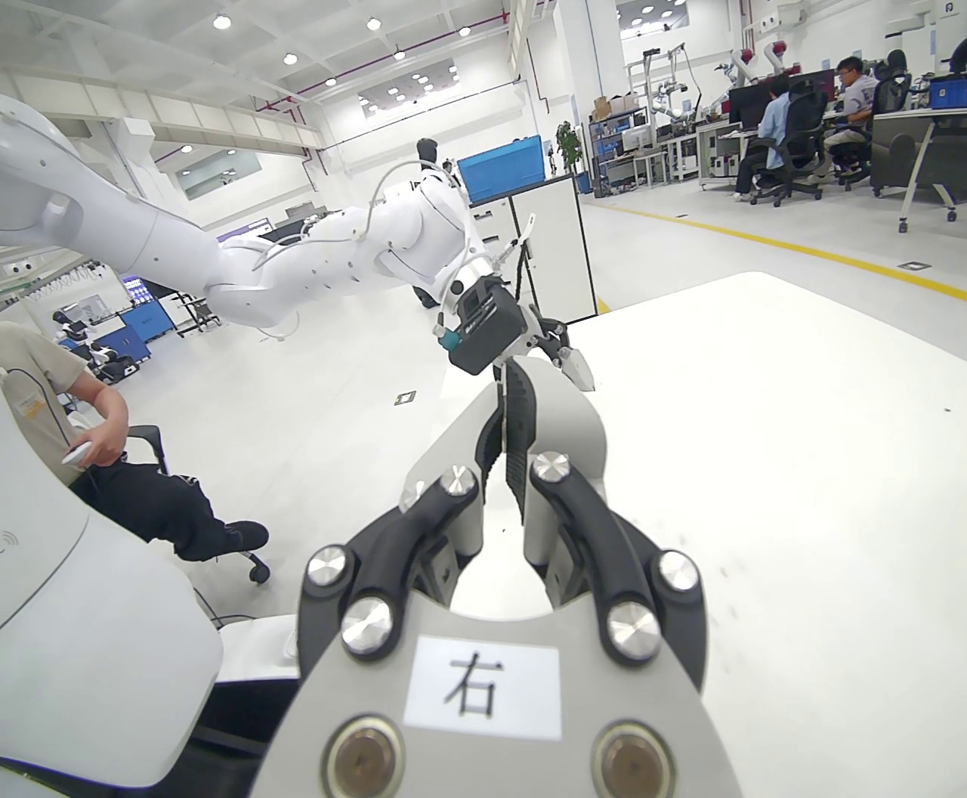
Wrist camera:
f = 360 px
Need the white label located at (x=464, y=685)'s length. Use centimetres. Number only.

2.4

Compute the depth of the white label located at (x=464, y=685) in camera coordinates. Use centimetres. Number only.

5.4

